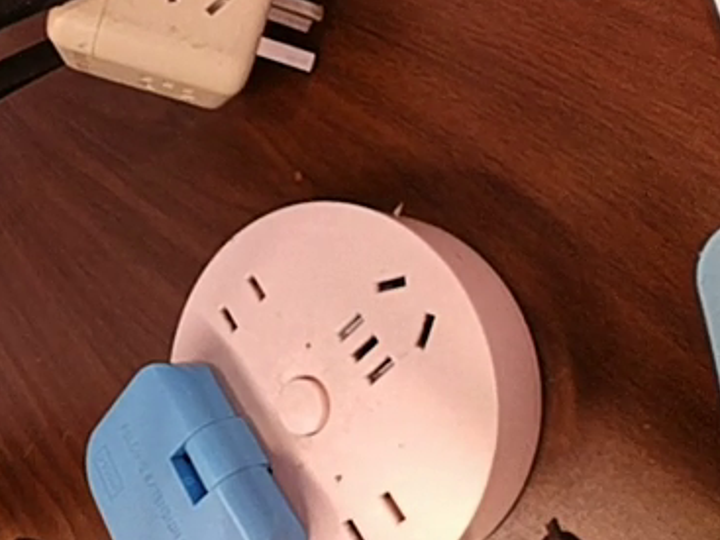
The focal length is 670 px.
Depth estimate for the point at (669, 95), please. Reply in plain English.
Measured from the camera, the point at (669, 95) is 5.7 inches away.

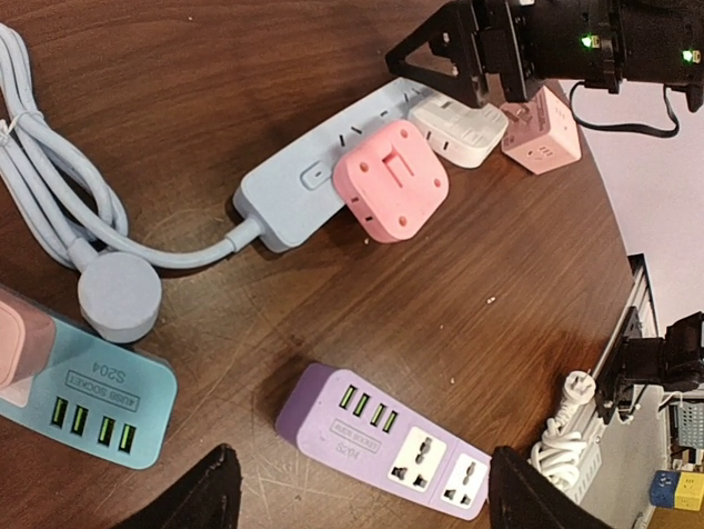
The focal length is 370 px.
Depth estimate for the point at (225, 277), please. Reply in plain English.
Measured from the camera, the point at (225, 277) is 7.4 inches away.

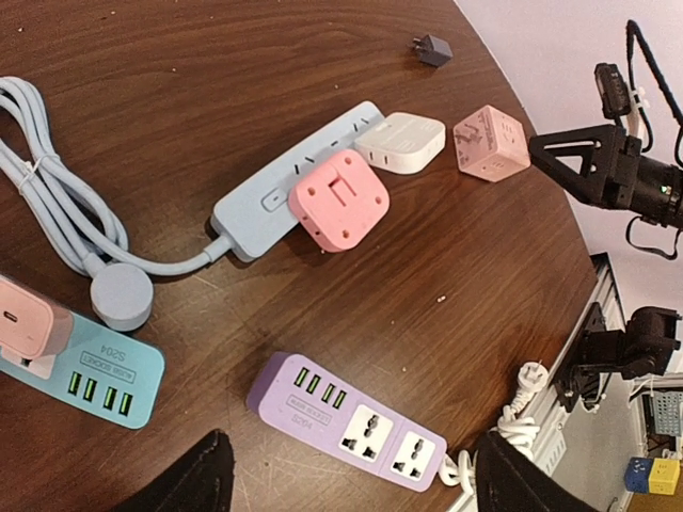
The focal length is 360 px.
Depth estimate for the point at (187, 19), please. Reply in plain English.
Measured from the camera, the point at (187, 19) is 9.6 inches away.

